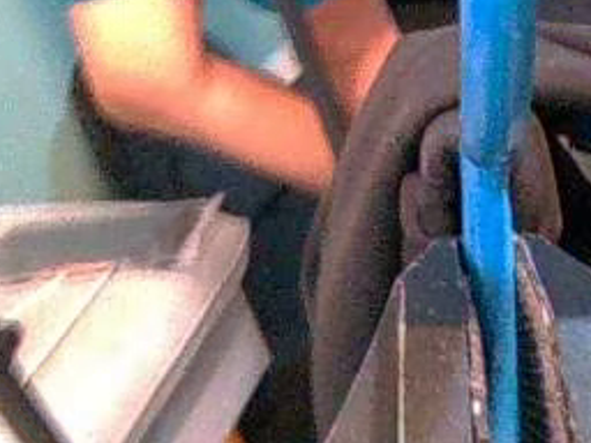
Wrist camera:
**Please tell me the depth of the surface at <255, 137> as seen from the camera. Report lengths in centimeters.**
~105 cm

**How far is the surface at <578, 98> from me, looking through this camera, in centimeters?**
~12 cm

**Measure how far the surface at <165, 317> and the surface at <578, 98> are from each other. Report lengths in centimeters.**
~80 cm

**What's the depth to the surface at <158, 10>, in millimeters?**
~943 mm

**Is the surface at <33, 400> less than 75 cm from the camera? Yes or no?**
yes

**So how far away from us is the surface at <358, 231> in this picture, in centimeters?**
~12 cm

